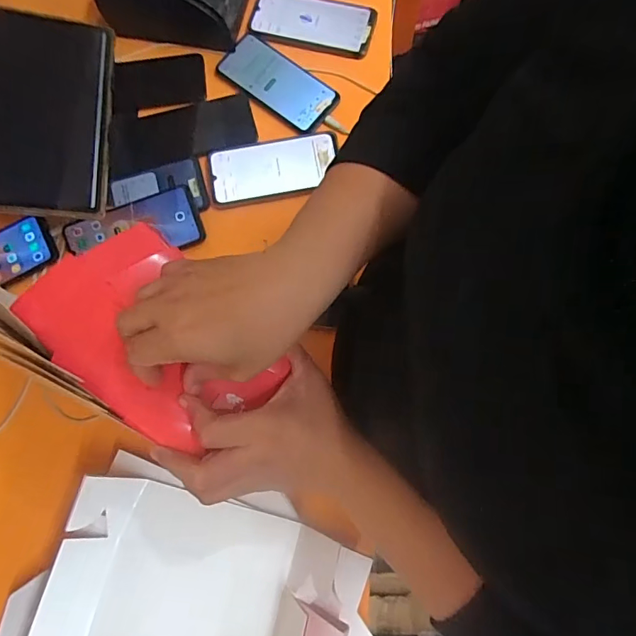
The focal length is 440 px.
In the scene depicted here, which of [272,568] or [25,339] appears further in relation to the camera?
[272,568]

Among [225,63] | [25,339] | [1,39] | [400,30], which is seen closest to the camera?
[25,339]

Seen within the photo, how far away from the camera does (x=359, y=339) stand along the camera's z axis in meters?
0.463

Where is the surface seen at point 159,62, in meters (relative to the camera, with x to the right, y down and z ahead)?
(-0.217, -0.351, 0.611)

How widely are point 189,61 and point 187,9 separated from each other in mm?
60

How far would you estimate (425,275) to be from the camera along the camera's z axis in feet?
1.450

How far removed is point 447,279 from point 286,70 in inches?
14.89

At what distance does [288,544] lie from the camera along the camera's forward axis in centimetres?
44.9

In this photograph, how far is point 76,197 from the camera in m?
0.496

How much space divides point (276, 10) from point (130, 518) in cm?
66.6

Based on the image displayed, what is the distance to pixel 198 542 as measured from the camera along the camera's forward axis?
17.86 inches

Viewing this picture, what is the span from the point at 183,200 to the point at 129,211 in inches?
2.73

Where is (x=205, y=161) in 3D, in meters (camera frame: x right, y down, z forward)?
(-0.146, -0.202, 0.573)

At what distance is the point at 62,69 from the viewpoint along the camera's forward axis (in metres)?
0.506

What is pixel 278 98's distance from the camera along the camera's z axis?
589 mm

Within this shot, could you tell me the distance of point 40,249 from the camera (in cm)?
54.4

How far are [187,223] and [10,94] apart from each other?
22.8cm

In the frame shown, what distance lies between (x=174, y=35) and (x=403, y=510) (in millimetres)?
655

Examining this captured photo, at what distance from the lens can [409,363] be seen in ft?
1.474

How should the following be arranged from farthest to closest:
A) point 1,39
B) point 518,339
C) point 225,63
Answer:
1. point 225,63
2. point 1,39
3. point 518,339

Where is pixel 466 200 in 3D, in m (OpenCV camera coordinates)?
(0.134, -0.105, 0.398)

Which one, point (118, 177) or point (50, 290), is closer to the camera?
point (50, 290)
